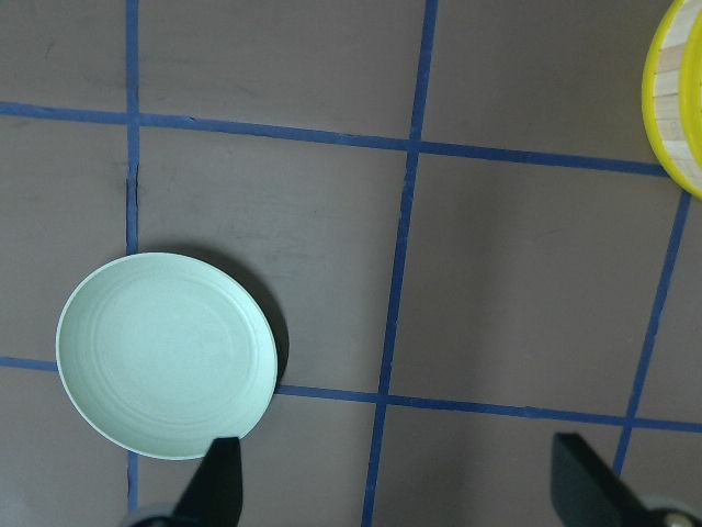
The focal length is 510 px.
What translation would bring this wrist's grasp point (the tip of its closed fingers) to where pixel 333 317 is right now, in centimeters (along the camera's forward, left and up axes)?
(30.9, 3.2, 0.7)

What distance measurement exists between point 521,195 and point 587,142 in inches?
2.73

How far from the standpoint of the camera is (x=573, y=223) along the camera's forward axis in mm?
445

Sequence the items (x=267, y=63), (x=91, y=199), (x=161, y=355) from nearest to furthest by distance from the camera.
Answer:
(x=267, y=63) < (x=91, y=199) < (x=161, y=355)

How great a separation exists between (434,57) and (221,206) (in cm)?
22.1

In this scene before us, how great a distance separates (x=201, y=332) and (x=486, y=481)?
317mm

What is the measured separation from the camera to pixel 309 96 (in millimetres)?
424

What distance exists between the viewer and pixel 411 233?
1.476 ft

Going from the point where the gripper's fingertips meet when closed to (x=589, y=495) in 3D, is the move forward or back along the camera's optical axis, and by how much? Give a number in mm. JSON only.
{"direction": "back", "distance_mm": 37}

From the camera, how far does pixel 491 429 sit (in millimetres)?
494

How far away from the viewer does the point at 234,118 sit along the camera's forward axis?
0.429 metres

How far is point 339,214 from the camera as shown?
1.466ft

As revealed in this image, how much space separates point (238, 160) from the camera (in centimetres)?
43.7

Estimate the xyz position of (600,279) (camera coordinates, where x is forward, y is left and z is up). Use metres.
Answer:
(0.457, -0.220, -0.015)

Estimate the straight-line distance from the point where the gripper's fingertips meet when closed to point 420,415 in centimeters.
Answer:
34.7

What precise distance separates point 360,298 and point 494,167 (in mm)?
164

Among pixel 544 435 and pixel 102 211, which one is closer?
pixel 102 211

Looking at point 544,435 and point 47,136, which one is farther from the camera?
point 544,435

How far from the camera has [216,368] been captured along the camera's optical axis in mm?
479

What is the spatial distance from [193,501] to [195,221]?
0.364 m

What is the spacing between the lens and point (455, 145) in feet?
1.416

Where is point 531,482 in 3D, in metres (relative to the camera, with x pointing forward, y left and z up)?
(0.506, -0.176, -0.220)

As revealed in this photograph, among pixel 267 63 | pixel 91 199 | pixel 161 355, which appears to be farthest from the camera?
pixel 161 355

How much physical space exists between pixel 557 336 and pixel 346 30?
0.328 metres

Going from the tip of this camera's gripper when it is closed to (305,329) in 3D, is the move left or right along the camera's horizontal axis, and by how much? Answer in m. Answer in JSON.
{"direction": "left", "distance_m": 0.059}

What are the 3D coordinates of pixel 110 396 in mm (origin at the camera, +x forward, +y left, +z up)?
(481, 233, -127)

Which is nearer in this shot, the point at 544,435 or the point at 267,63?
the point at 267,63
